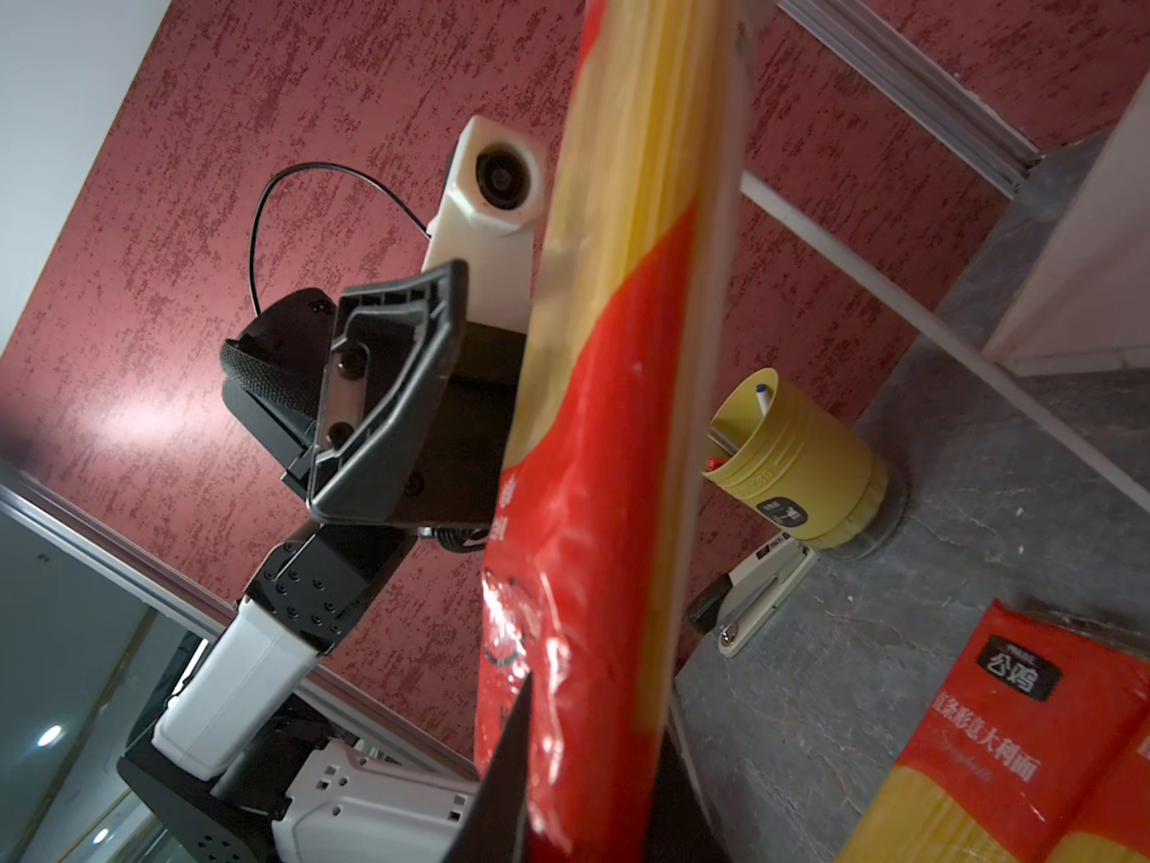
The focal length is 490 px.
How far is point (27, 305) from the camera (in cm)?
61.6
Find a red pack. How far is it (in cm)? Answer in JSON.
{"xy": [1042, 702], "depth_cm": 24.6}
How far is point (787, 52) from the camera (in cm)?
58.3
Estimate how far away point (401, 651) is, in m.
0.67
